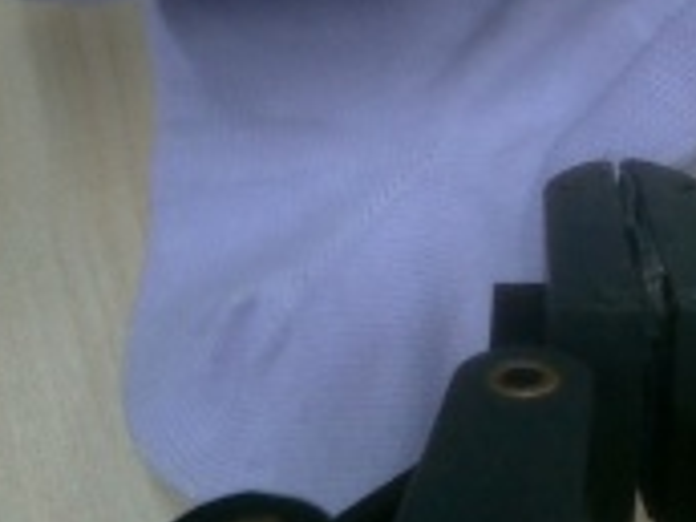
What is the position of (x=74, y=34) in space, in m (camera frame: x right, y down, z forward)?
(-0.045, -0.039, 0.158)

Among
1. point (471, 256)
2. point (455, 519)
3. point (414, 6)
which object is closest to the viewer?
point (455, 519)

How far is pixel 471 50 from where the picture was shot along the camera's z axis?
125 mm

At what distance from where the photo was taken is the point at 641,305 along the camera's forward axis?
0.072 meters

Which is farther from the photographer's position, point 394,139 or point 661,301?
point 394,139

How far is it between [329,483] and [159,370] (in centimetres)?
3.1

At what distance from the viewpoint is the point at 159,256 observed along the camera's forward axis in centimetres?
13.4

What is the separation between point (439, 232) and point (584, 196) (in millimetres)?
26

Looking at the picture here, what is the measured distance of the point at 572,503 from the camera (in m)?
0.055

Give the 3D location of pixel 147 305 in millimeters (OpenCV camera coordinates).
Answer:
(-27, 6, 134)

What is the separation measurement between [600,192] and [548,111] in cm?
3.2

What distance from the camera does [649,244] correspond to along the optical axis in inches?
3.11

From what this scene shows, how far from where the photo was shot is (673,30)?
116mm

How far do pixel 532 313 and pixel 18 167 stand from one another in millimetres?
101

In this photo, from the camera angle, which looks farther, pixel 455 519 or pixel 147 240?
pixel 147 240

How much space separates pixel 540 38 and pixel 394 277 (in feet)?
0.141

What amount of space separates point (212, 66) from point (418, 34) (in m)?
0.030

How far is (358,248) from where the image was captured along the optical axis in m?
0.113

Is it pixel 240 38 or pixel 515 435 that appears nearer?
pixel 515 435

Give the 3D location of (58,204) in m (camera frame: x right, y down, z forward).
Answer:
(-0.043, -0.009, 0.148)

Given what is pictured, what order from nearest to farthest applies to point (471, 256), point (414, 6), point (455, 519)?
point (455, 519)
point (471, 256)
point (414, 6)

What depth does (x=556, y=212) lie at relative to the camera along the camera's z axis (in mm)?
86

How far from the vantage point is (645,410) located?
7.3cm
